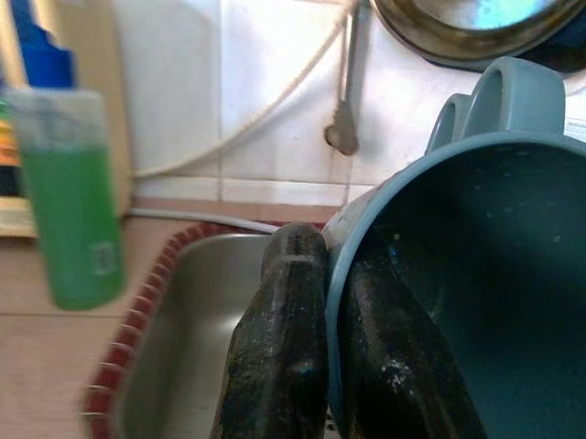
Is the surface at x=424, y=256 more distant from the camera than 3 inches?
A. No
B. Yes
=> B. Yes
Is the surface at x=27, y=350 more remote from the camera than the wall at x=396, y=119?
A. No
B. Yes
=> A. No
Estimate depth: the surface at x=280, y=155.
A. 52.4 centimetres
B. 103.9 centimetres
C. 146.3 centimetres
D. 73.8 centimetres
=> A. 52.4 centimetres
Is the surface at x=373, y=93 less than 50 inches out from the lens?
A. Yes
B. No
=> A. Yes
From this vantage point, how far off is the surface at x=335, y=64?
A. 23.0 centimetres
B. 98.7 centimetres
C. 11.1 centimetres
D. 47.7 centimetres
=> D. 47.7 centimetres
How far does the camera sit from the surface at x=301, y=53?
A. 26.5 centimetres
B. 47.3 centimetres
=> B. 47.3 centimetres
